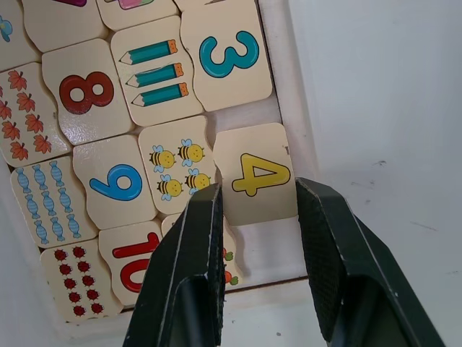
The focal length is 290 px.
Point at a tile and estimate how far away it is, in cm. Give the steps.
Position in the image: (81, 69)
Edges: (71, 46), (100, 139)
Size in pixels = sqrt((100 - 71)**2 + (139 - 46)**2) = 97 px
True size ~ 3.6 cm
Depth = focal length * true size / size in pixels = 290 * 3.6 / 97 = 10.8 cm
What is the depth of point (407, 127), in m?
0.108
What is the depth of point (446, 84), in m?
0.103
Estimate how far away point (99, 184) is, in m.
0.116
